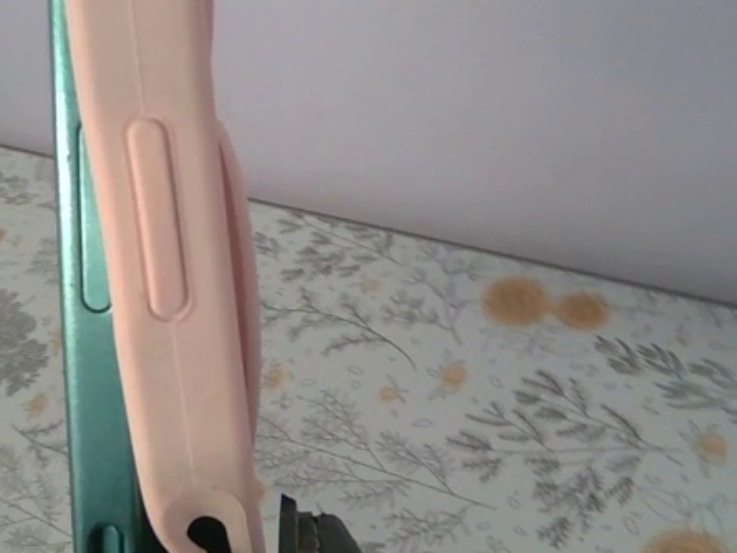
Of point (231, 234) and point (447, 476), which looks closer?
point (231, 234)

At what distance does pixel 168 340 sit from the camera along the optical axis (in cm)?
6.4

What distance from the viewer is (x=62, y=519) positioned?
0.426m

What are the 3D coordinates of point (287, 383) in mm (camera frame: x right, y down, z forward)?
(-55, 71, 466)

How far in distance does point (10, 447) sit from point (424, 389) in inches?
11.47

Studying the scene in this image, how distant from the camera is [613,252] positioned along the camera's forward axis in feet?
1.538

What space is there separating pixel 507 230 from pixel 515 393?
113mm

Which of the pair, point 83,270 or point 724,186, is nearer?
point 83,270

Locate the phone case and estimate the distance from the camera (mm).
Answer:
(168, 219), 62 mm

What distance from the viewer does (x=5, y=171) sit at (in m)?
0.676

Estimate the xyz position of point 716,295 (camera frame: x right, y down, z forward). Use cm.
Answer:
(20.3, 1.2, 46.1)

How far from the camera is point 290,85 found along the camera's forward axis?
46.7cm

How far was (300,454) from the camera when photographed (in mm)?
433

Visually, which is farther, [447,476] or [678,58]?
[447,476]

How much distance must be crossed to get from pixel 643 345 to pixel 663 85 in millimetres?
156

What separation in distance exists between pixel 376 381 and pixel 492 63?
0.198 m

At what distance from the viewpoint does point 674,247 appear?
44.5cm

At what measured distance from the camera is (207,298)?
0.064 metres

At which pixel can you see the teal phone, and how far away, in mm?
(85, 384), 76 mm
